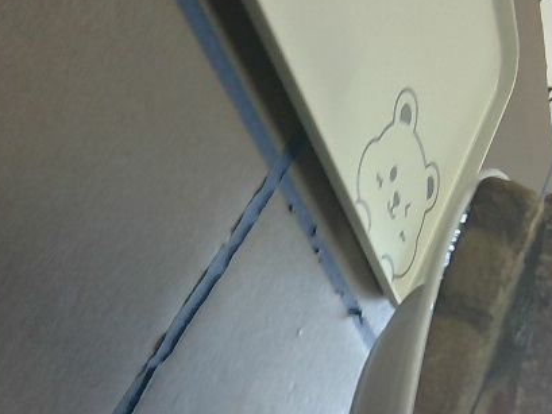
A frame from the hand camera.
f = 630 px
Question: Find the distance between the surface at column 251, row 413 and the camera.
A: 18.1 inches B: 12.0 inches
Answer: B

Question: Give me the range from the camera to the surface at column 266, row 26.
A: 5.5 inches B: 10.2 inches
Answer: B

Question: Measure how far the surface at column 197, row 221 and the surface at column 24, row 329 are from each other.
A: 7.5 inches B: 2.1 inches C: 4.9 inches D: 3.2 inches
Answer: D

